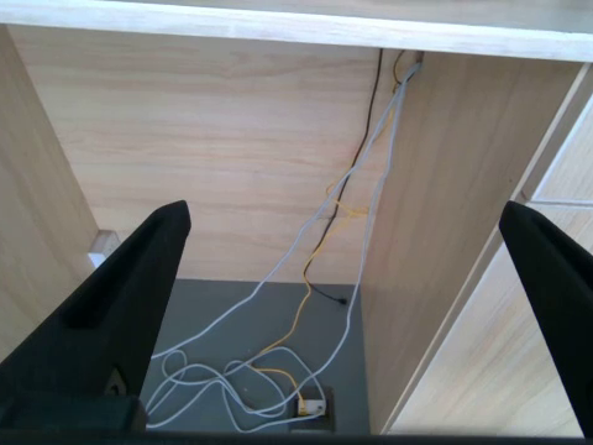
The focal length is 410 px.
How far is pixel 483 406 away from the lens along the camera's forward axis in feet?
2.25

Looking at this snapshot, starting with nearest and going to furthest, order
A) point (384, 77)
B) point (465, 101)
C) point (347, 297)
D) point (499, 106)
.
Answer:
point (499, 106) → point (465, 101) → point (384, 77) → point (347, 297)

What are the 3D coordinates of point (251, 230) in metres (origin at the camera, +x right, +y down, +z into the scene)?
(-0.113, 0.024, 1.089)

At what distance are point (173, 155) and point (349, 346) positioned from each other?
2.125 ft

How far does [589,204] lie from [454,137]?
21.5 cm

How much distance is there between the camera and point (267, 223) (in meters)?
1.07

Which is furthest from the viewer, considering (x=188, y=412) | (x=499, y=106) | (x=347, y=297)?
(x=347, y=297)

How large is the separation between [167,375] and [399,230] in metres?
0.69

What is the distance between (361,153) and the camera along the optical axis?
890mm

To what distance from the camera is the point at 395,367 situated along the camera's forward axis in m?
0.77

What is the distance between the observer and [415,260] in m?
0.67

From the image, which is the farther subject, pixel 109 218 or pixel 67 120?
pixel 109 218

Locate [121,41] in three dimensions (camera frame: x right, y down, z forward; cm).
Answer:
(-31.3, -32.6, 78.2)

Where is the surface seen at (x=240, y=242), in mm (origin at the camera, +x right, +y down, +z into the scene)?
(-146, 58, 1123)

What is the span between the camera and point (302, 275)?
1202 mm

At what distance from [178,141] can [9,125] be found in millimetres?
293

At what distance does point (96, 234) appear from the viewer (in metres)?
1.09

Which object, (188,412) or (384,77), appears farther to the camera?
(188,412)

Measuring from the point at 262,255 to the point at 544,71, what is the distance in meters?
0.90

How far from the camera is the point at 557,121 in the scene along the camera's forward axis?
0.32m

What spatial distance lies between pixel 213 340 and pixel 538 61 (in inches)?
38.71

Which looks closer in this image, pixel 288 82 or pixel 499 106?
pixel 499 106

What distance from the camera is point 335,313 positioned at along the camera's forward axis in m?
1.16
